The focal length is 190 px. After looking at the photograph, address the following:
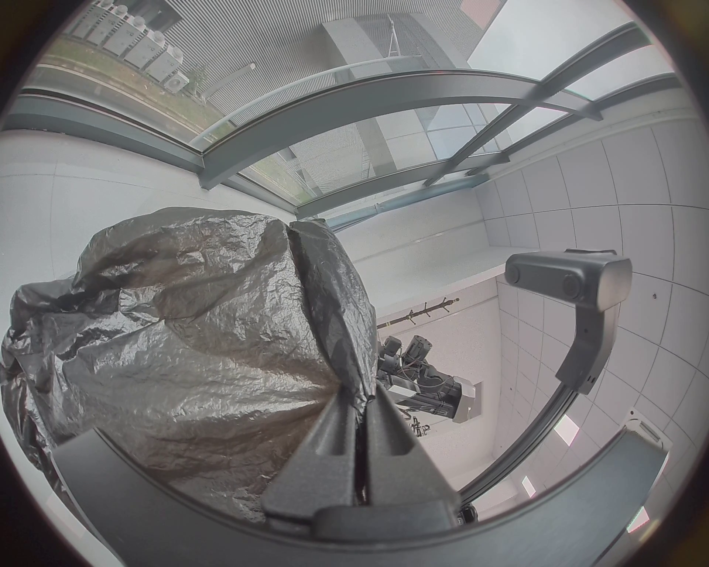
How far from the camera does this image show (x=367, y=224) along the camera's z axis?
3.097 metres

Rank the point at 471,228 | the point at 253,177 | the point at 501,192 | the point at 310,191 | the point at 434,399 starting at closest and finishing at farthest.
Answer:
the point at 434,399 < the point at 253,177 < the point at 310,191 < the point at 501,192 < the point at 471,228

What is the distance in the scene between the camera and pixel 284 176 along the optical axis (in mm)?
1270

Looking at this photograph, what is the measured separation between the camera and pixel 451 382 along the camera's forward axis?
0.499 meters

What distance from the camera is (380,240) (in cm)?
316.1

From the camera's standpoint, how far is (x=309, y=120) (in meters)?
0.619

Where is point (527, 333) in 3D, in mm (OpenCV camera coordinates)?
(3399, 966, 2943)

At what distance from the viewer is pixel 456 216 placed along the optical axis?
3125 millimetres

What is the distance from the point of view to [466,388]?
495 mm

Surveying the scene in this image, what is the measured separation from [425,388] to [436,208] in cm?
329.7

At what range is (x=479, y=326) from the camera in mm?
3746

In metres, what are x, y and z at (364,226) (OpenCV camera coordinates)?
(0.149, -0.956, 3.103)

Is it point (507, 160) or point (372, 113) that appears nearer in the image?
point (372, 113)

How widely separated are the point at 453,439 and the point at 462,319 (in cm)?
420.2

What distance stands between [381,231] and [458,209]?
150.5cm

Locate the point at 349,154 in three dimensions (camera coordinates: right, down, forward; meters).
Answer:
(-0.042, -0.995, 1.302)

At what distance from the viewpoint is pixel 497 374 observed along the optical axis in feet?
13.543

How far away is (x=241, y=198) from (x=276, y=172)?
1.083 ft

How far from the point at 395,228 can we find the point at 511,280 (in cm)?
315.4

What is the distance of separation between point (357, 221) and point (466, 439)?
7.176m

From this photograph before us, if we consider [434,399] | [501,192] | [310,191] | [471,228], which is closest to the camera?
[434,399]

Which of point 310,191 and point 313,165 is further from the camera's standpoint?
point 310,191

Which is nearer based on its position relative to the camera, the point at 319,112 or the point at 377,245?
the point at 319,112
